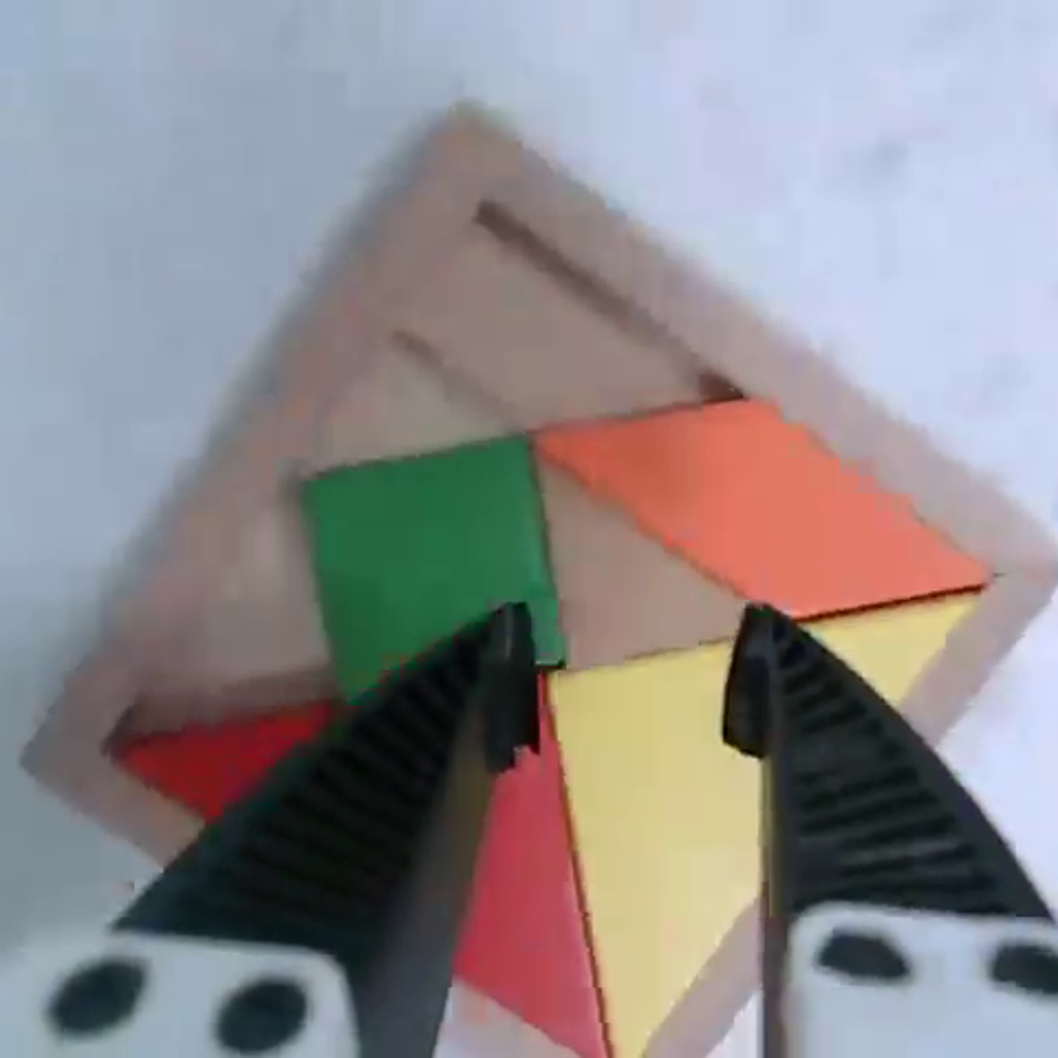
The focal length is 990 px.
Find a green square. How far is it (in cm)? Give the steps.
Pixel: (422, 563)
Opposite edges: (315, 587), (545, 547)
Span in pixels = √((545 - 315)² + (587 - 547)²) = 233 px
Actual span ≈ 3.6 cm
Distance from the camera = focal length × actual span / span in pixels = 990 × 3.6 / 233 = 15.3 cm
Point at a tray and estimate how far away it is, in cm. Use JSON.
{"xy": [638, 252], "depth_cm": 15.0}
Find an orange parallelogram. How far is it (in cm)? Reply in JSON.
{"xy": [759, 503], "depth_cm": 15.1}
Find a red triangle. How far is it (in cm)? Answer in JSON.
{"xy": [221, 757], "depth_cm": 15.6}
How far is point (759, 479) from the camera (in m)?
0.15
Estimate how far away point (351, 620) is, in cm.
15.2
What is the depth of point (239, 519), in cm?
15.6
